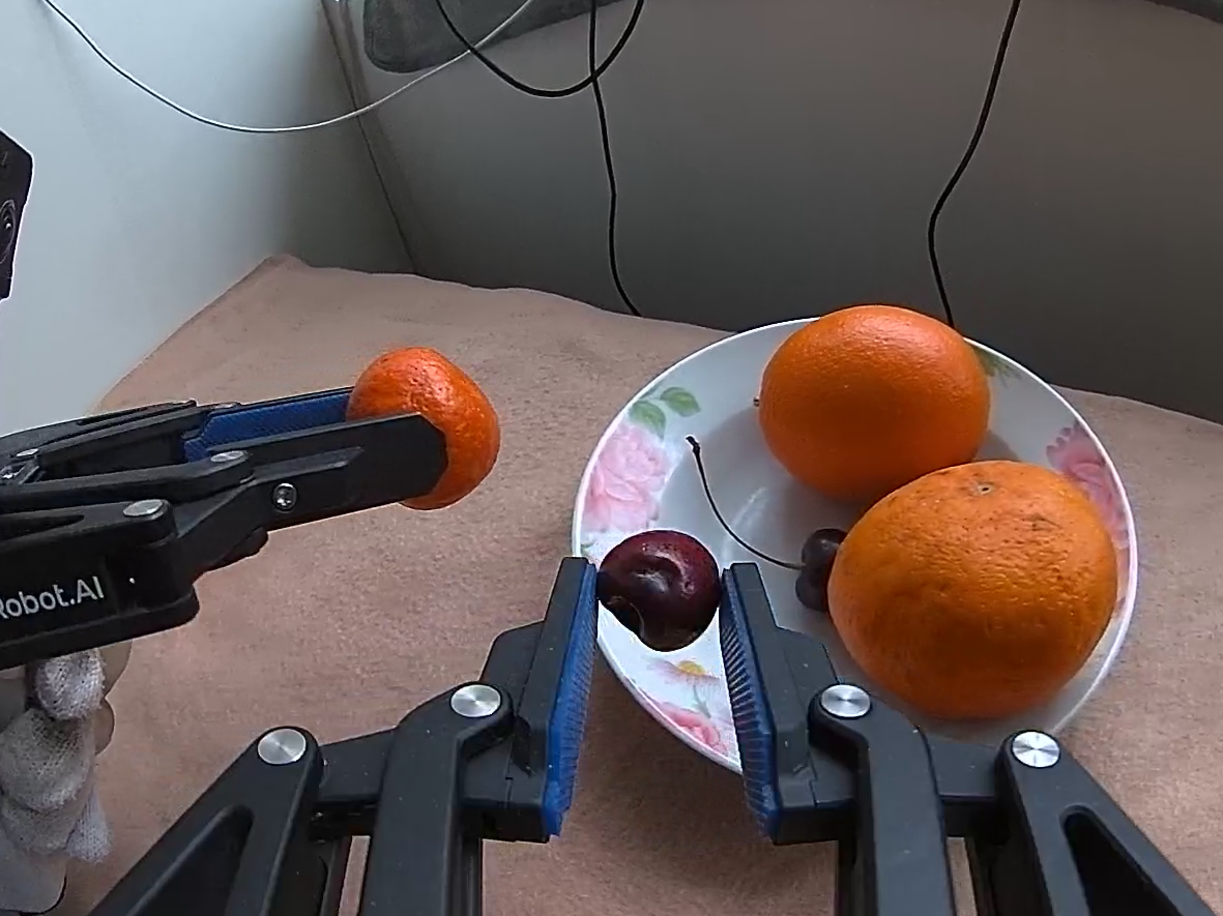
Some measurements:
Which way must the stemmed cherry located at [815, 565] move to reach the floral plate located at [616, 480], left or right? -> left
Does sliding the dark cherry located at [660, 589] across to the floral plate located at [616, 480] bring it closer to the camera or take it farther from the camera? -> farther
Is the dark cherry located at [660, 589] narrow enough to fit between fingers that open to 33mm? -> yes
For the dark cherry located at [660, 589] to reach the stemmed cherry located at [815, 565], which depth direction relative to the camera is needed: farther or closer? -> farther
